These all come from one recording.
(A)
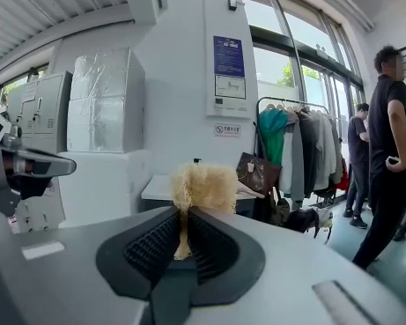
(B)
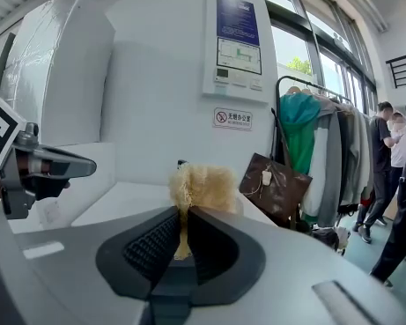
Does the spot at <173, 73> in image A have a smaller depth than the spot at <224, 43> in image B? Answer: No.
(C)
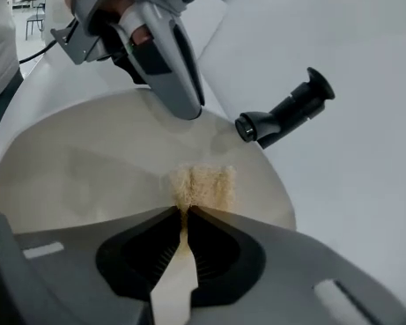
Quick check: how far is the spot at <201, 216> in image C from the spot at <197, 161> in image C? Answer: 9.0 cm.
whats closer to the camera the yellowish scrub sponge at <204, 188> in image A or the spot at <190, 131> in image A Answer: The yellowish scrub sponge at <204, 188> in image A.
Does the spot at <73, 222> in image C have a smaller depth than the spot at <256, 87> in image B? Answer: Yes.
